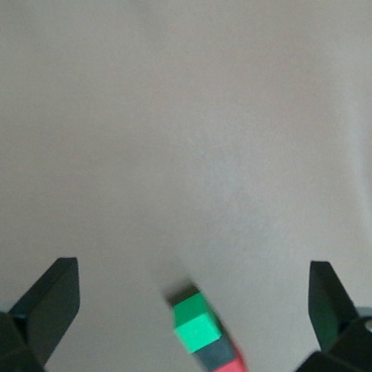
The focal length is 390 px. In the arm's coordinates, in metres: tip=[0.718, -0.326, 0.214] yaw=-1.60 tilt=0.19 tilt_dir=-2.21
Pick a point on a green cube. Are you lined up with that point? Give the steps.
Green cube: pixel (196, 327)
Going straight down, the gripper lands at: (172, 155)
Offset right in the image: about 0.015 m
Offset up in the image: about -0.176 m
Image right, in the arm's axes = (cos(yaw), sin(yaw)) = (cos(-1.60), sin(-1.60)) = (-0.029, -1.000)
Image up, in the arm's axes = (-sin(yaw), cos(yaw)) = (1.000, -0.029)
Move = offset right * image right + offset up * image up = 0.015 * (-0.029, -1.000) + (-0.176) * (1.000, -0.029) = (-0.176, -0.010) m
Goal = tip + move = (0.718, -0.326) + (-0.176, -0.010) = (0.542, -0.336) m
Distance to move = sqrt((-0.176)^2 + (-0.010)^2) = 0.176 m
Lined up (within 0.02 m)? 0.176 >= 0.02, so no
